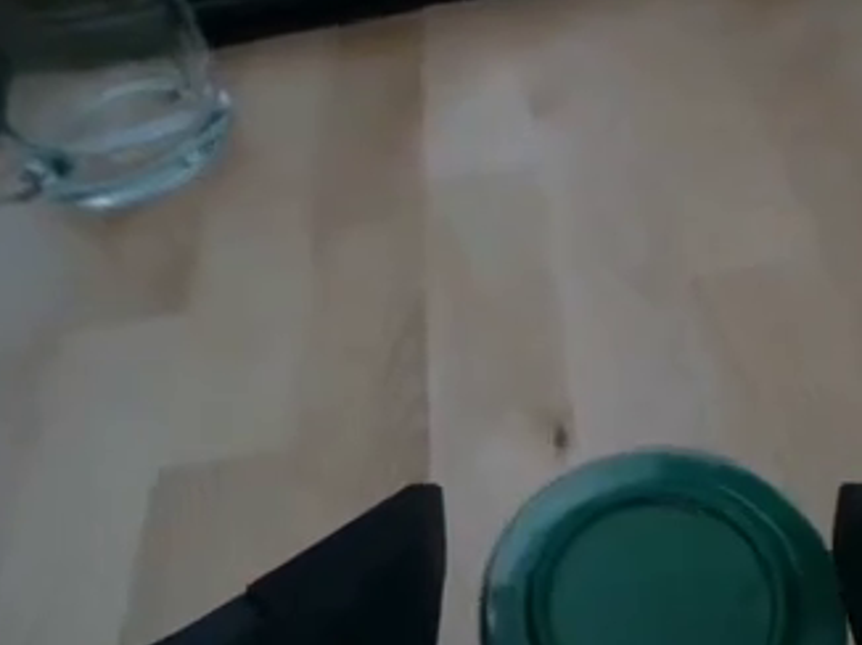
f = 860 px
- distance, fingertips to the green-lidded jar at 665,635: 2.0 cm
